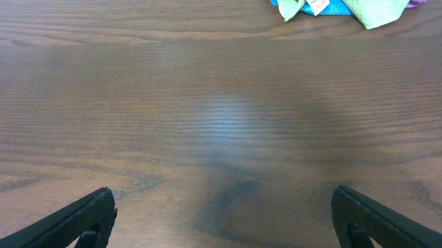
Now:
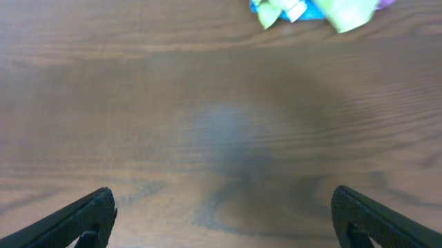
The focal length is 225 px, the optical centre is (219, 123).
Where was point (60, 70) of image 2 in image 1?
[62, 51]
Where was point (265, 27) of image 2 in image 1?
[285, 19]
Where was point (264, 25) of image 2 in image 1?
[284, 17]
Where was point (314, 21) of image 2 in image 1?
[339, 16]
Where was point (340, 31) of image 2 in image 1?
[368, 27]
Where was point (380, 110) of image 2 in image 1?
[415, 112]
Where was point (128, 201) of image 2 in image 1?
[119, 196]
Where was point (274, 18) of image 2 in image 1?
[295, 10]
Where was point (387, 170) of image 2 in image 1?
[427, 181]
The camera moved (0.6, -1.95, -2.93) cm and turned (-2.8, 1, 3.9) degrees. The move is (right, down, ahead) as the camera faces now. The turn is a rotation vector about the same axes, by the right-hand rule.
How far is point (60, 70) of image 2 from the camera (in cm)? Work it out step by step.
In image 1: (62, 51)
Lens distortion: small
Corrected for the turn = (62, 51) rotated by (2.8, -1, -3.9) degrees = (48, 49)
Disparity in y = 49 − 70 = -21 px
Pixels from centre = 49 − 123 = -74 px
Depth = (focal length × move down − pixels from centre × move ahead) / disparity = (225 × (-1.95) − (-74) × (-2.93)) / (-21) = (-438.75 − 216.82) / (-21) = -655.57 / (-21) = 31.2 cm
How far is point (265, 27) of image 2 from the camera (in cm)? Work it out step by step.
In image 1: (285, 19)
Lens distortion: small
Corrected for the turn = (285, 19) rotated by (2.8, -1, -3.9) degrees = (275, 2)
Disparity in y = 2 − 27 = -25 px
Pixels from centre = 2 − 123 = -121 px
Depth = (focal length × move down − pixels from centre × move ahead) / disparity = (225 × (-1.95) − (-121) × (-2.93)) / (-25) = (-438.75 − 354.53) / (-25) = -793.28 / (-25) = 31.7 cm
